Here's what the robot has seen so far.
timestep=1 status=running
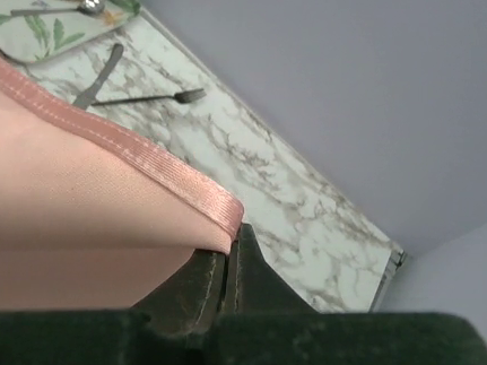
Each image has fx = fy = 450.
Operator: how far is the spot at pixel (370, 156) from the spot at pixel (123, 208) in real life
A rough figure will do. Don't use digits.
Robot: Seventy-six centimetres
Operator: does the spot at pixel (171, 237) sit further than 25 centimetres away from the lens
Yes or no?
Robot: No
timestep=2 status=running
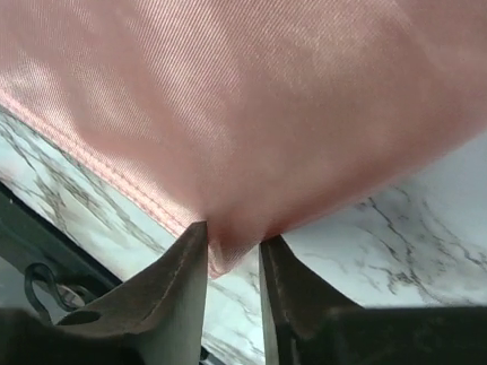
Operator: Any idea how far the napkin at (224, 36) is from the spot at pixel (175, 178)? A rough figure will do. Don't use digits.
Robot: Six centimetres
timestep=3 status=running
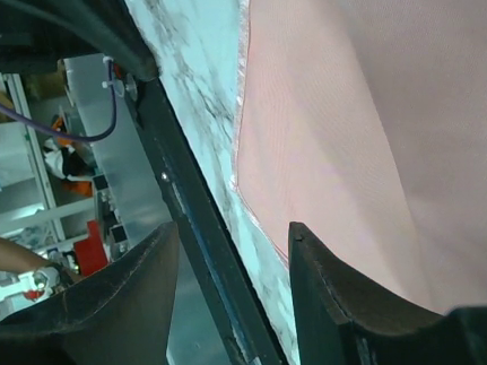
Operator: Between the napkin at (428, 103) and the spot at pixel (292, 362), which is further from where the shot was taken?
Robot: The spot at pixel (292, 362)
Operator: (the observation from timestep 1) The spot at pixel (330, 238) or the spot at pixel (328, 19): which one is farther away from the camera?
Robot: The spot at pixel (330, 238)
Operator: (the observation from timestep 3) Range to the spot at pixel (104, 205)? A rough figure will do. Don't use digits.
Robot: Ninety-five centimetres
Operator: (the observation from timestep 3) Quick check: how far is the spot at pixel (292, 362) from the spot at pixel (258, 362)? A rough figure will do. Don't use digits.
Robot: Eight centimetres
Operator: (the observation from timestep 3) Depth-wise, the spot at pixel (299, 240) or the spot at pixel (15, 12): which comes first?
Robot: The spot at pixel (299, 240)
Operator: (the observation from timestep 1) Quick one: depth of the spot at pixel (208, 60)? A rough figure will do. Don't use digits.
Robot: Ninety-one centimetres
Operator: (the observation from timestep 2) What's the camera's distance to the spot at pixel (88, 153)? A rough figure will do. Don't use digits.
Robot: Sixteen centimetres
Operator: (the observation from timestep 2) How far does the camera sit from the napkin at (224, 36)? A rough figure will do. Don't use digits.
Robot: Ten centimetres
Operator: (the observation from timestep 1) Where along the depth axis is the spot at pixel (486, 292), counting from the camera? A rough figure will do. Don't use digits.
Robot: Sixty-six centimetres
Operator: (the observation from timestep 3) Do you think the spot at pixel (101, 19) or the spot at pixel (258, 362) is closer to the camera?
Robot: The spot at pixel (101, 19)
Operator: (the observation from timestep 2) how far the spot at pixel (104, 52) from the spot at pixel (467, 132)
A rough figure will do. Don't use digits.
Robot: Nine centimetres
